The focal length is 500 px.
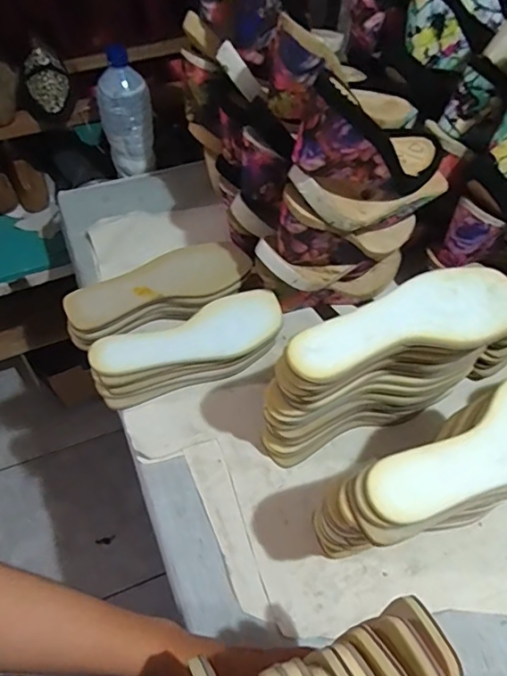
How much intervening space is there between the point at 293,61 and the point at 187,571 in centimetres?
53.1

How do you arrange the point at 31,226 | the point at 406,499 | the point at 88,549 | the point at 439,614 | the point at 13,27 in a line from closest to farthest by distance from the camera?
1. the point at 406,499
2. the point at 439,614
3. the point at 13,27
4. the point at 31,226
5. the point at 88,549

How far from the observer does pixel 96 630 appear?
378mm

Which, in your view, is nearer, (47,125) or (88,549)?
(47,125)

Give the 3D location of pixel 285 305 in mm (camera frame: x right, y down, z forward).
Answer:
(44, -45, 694)

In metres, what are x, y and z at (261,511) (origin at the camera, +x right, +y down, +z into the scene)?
(0.009, 0.196, 0.565)

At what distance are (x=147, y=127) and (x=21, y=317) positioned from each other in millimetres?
679

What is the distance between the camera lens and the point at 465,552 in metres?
0.555

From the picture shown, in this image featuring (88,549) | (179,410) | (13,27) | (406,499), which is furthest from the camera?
(88,549)

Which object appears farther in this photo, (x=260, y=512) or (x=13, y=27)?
(x=13, y=27)

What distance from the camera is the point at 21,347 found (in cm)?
128.8

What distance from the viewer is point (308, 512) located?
570 mm

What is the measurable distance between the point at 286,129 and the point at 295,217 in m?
0.110

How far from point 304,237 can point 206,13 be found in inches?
11.78

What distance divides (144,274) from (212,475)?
0.271 m

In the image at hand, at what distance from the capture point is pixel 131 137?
33.53 inches

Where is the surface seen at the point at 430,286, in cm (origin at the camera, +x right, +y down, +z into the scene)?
(17.0, -4.9, 48.1)

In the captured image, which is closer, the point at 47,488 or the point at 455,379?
the point at 455,379

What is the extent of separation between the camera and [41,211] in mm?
988

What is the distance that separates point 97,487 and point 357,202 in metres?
1.059

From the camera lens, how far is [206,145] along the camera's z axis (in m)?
0.756

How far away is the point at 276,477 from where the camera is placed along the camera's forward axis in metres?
0.588

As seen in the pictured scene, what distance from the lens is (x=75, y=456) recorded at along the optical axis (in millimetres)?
1352
